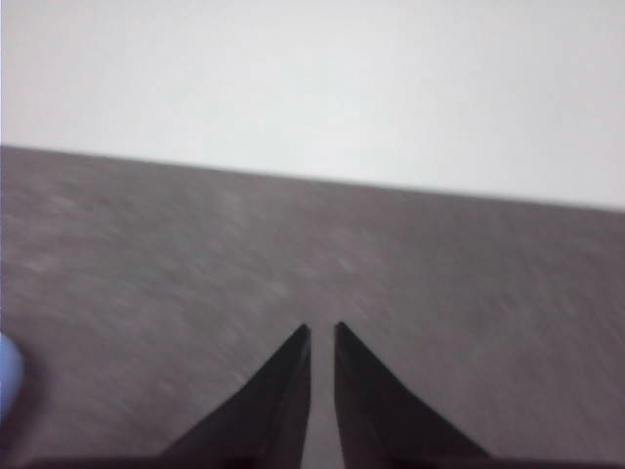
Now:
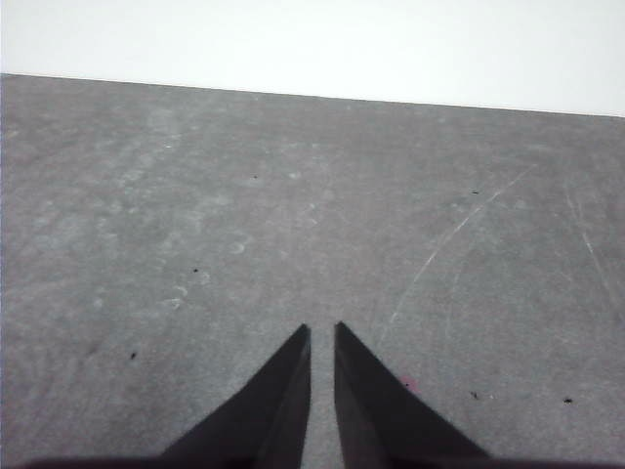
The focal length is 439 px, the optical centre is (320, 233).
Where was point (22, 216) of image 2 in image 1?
[101, 296]
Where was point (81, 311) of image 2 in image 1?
[150, 395]
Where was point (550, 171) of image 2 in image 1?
[594, 269]
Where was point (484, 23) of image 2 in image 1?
[526, 122]
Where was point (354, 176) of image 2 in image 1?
[398, 266]
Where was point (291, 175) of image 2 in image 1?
[339, 262]
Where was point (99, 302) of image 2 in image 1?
[165, 387]
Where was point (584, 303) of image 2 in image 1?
out of view
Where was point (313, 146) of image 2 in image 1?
[360, 232]
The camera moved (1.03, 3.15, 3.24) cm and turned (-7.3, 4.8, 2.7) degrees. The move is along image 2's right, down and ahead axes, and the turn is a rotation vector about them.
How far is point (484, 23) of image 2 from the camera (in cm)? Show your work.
Match in image 1: (526, 122)
Lens distortion: small
Without the rotation = (526, 122) rotated by (7.3, -4.8, -2.7) degrees = (484, 56)
Disparity in y = 56 - 23 = 33 px
Pixels from centre = 56 - 233 = -177 px
Depth = (focal length × move down - pixels from centre × move ahead) / disparity = (439 × 3.15 - (-177) × 3.24) / 33 = (1382.85 - (-573.48)) / 33 = 1956.33 / 33 = 59.3 cm
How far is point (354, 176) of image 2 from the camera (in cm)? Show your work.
Match in image 1: (398, 266)
Lens distortion: small
Without the rotation = (398, 266) rotated by (7.3, -4.8, -2.7) degrees = (361, 207)
Disparity in y = 207 - 176 = 31 px
Pixels from centre = 207 - 233 = -26 px
Depth = (focal length × move down - pixels from centre × move ahead) / disparity = (439 × 3.15 - (-26) × 3.24) / 31 = (1382.85 - (-84.24)) / 31 = 1467.09 / 31 = 47.3 cm
